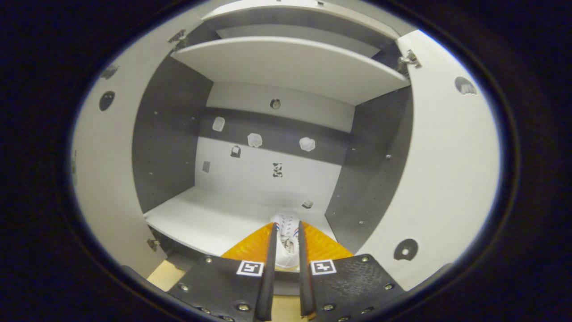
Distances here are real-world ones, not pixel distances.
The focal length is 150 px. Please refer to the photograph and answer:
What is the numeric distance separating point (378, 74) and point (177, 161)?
22.53 inches

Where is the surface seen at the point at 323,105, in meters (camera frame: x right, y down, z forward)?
(0.118, -0.218, 0.424)

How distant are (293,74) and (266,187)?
398mm

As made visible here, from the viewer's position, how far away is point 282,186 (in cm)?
47.1

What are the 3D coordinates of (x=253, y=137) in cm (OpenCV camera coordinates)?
(-10.7, -9.9, 44.1)

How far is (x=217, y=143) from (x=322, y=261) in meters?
0.48

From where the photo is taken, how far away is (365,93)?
0.995 feet

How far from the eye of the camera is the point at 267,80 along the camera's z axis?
1.209 feet

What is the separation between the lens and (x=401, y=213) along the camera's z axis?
0.14m

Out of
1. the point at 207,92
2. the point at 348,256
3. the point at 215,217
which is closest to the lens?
the point at 348,256

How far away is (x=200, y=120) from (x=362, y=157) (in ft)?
1.72

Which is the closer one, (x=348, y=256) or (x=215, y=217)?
(x=348, y=256)

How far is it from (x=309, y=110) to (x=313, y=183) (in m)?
0.27

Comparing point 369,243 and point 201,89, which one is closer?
point 369,243

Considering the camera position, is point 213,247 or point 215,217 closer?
point 213,247

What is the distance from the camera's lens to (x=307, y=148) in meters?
0.45

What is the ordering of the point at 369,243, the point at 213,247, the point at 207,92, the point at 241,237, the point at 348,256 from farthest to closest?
the point at 207,92, the point at 241,237, the point at 213,247, the point at 369,243, the point at 348,256

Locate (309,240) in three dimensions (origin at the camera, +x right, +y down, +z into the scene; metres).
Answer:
(0.019, 0.075, 0.108)

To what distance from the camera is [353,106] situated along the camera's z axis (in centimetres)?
42.1

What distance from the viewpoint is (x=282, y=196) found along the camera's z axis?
18.77 inches

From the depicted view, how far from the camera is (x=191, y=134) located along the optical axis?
1.283 ft

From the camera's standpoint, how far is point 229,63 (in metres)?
0.26

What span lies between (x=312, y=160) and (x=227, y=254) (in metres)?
0.41
